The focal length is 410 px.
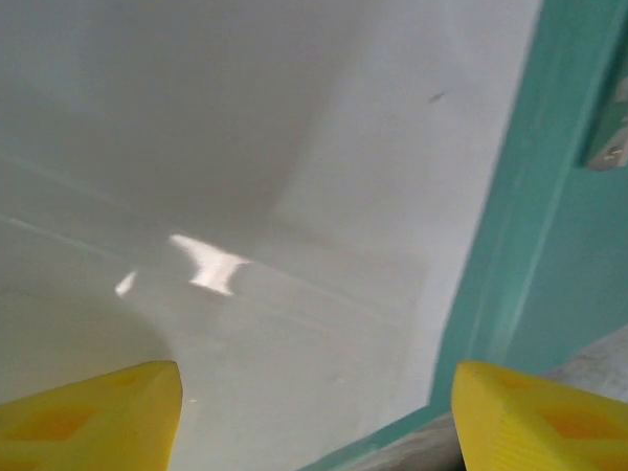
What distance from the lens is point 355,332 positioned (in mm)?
125

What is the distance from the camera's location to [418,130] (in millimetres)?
102

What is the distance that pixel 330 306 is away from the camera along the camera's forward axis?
4.52 inches

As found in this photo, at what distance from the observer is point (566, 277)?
183 millimetres

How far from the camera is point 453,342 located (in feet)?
0.518

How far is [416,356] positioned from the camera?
14.9 centimetres

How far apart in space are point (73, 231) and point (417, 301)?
0.101 m

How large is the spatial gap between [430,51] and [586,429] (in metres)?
0.081

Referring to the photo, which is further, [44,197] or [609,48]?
[609,48]

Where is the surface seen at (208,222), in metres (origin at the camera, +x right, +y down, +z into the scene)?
(-0.022, -0.003, 0.085)

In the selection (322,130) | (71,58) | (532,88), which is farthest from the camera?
(532,88)

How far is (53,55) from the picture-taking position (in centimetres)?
6.1

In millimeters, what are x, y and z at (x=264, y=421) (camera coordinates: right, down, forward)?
(-15, 56, 123)

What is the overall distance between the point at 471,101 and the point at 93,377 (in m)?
0.109

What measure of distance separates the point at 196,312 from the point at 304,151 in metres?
0.044

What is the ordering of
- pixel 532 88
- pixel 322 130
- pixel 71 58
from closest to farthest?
pixel 71 58, pixel 322 130, pixel 532 88

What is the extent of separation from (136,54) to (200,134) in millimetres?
17

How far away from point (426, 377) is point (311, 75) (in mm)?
125

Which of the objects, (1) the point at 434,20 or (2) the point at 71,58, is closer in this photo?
(2) the point at 71,58

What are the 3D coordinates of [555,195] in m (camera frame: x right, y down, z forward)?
(0.087, -0.015, 0.147)

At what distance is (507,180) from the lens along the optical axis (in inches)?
5.09

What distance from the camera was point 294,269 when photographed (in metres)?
0.103
